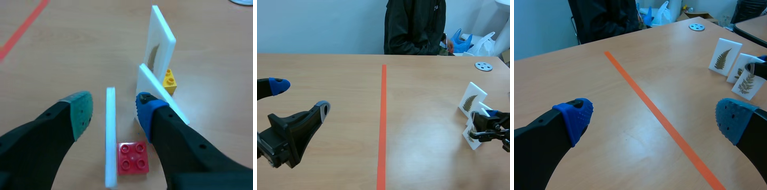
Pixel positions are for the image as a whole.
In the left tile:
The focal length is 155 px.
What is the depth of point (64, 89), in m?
0.249
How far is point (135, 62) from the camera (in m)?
0.280
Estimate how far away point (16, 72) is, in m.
0.267
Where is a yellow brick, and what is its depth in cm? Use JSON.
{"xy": [170, 81], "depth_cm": 22.3}
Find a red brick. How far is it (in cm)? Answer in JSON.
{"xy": [133, 158], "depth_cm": 17.8}
